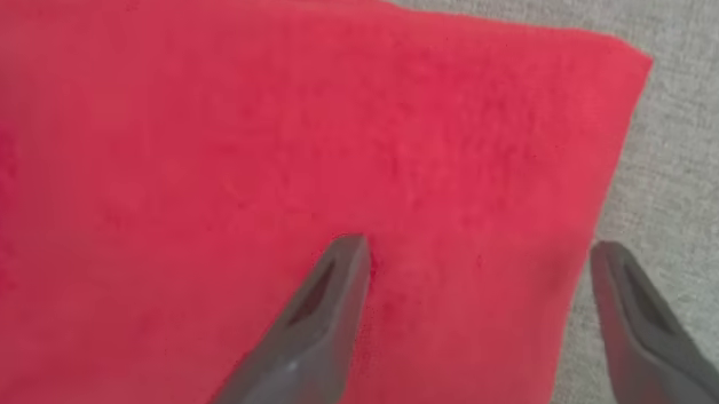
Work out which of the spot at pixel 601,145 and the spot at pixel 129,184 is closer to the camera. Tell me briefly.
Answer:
The closer one is the spot at pixel 601,145.
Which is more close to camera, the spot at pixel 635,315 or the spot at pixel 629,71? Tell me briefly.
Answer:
The spot at pixel 635,315, it seems.
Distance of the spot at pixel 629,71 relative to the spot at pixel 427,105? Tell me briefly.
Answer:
The distance is about 0.046 m.
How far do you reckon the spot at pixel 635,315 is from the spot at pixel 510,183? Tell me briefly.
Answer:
Estimated: 0.045 m.
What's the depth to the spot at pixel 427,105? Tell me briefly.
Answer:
I'd say 0.124 m.
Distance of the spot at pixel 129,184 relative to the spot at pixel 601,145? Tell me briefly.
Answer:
Around 0.108 m, point to point.
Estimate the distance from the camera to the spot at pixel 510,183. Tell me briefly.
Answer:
Estimated at 0.118 m.
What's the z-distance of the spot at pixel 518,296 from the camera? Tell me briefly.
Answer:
Roughly 0.118 m from the viewpoint.
